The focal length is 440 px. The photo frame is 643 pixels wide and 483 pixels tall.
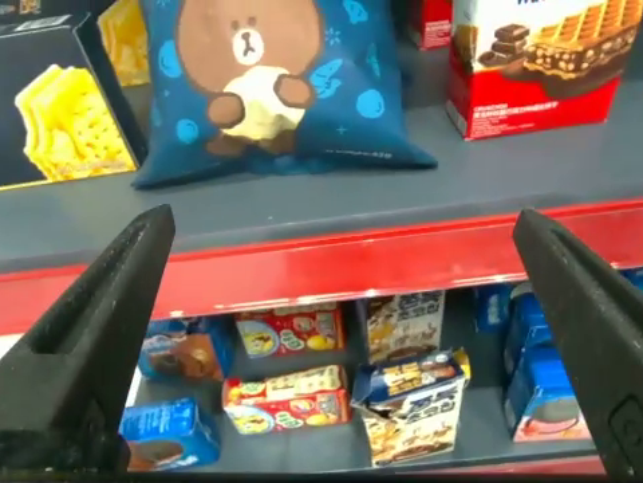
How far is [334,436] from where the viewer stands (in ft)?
1.792

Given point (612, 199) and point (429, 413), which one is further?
point (429, 413)

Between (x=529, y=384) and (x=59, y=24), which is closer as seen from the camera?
(x=59, y=24)

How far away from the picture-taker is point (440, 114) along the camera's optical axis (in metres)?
0.340

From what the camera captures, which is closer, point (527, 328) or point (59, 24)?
point (59, 24)

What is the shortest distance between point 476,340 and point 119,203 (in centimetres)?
49.3

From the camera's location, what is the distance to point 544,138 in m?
0.305

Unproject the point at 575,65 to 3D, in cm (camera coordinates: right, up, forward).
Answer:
(15.6, 10.9, 28.3)

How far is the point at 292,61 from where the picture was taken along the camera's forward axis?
244 mm

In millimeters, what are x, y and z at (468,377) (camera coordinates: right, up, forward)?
(142, -132, 439)

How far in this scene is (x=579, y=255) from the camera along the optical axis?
0.351 feet

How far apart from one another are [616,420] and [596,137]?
270 mm

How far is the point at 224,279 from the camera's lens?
26.1 cm

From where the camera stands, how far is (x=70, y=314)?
0.279 ft

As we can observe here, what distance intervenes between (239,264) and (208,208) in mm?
47

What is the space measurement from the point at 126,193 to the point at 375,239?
17.4 cm

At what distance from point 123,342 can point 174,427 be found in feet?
1.467

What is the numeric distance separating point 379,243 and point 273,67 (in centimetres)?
11.2

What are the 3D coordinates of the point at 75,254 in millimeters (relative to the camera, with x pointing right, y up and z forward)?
(-149, -8, 267)

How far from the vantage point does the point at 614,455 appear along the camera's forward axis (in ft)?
0.282

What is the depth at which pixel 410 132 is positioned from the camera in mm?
325
